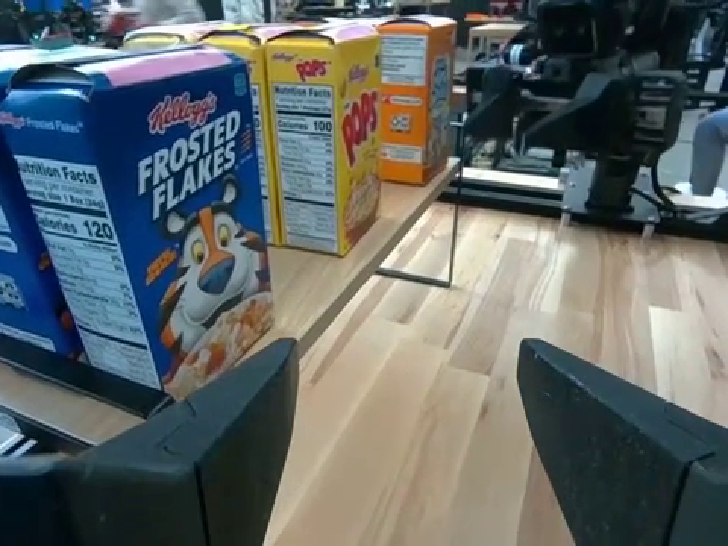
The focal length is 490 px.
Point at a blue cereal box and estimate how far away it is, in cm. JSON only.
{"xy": [129, 129], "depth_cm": 14.2}
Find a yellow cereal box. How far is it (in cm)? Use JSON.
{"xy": [325, 59], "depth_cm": 24.9}
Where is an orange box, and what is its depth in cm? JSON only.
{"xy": [416, 37], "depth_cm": 35.8}
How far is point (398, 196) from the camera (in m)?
0.394
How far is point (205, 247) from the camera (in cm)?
18.3
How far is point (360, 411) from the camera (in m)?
0.392
